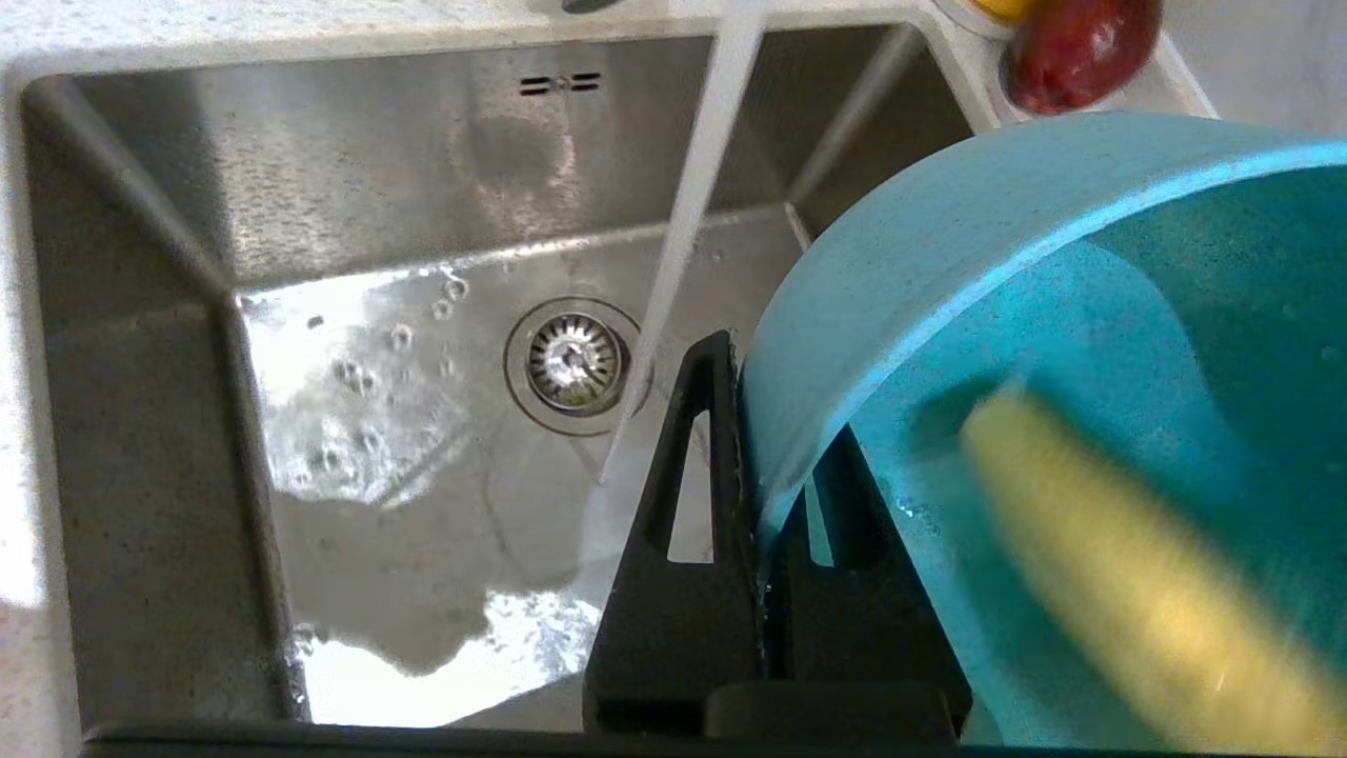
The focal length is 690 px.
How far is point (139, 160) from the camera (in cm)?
35.4
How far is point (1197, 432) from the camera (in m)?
0.164
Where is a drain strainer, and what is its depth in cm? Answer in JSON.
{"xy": [575, 363], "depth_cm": 53.2}
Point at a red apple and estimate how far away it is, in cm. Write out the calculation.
Pixel: (1085, 47)
Edge pixels: (1006, 57), (1150, 57)
Size in the image = 1150 - 1006 = 144 px
Physical size ~ 7.7 cm
Distance = focal length * physical size / size in the image = 690 * 7.7 / 144 = 36.9 cm
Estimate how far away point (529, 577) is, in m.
0.479
